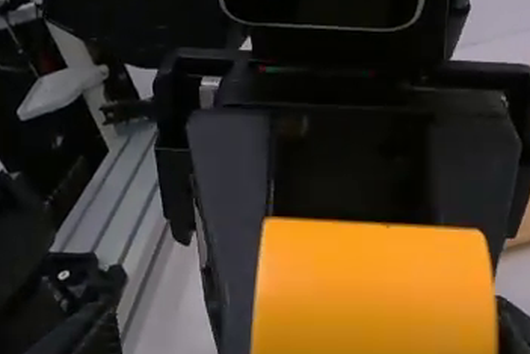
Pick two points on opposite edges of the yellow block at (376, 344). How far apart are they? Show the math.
True size ≈ 3.2 cm
Endpoints: (252, 344), (496, 344)
Size in the image = 496 − 252 = 244 px
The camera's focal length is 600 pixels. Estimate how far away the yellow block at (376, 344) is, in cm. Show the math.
Depth = focal length × true size ÷ size in the image = 600 × 3.2 ÷ 244 = 7.9 cm
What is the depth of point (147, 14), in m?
0.22
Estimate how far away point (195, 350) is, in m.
0.47
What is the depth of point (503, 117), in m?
0.14
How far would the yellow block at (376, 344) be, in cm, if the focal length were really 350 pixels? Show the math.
Depth = focal length × true size ÷ size in the image = 350 × 3.2 ÷ 244 = 4.6 cm
